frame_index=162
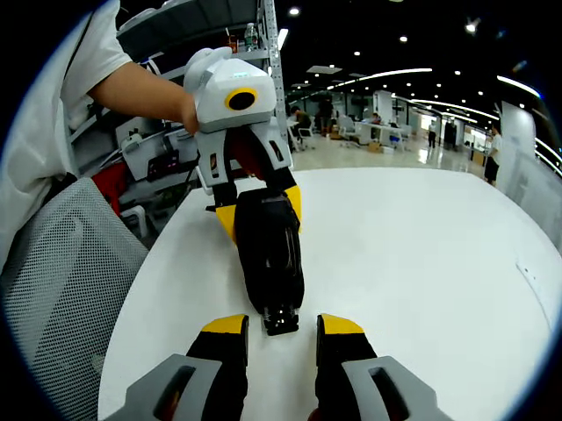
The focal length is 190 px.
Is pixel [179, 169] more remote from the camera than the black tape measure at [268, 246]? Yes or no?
yes
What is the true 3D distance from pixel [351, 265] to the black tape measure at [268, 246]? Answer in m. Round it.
0.11 m
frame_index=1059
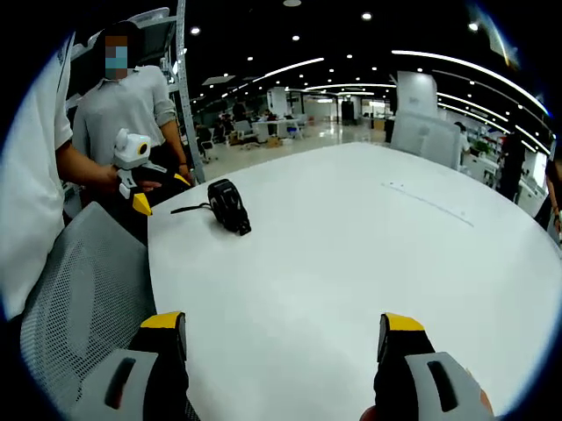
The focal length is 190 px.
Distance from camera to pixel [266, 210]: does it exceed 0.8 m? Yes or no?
no
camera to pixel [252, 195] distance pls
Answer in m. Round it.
0.45 m
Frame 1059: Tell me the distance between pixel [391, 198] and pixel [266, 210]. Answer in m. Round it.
0.28 m
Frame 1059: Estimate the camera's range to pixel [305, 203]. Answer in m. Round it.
0.38 m
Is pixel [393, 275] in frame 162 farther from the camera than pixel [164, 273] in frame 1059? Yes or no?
no
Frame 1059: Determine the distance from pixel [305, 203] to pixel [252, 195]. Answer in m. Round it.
0.14 m
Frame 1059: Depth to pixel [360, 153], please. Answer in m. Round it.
0.69 m
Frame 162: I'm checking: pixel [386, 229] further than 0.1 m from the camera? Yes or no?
yes
